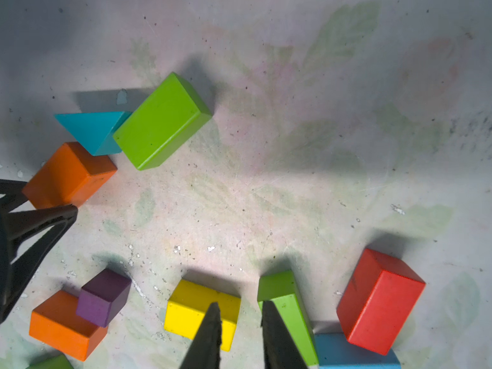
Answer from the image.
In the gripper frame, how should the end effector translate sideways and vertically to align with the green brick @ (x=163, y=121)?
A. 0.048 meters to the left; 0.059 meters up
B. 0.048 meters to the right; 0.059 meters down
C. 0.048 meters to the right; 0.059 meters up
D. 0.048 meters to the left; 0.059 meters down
A
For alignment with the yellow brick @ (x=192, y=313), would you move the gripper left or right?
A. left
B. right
A
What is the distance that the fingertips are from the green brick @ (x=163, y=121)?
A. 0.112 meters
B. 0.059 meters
A
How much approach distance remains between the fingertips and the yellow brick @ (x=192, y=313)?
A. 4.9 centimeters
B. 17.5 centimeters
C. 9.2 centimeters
A
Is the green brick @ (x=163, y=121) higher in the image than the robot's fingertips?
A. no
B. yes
B
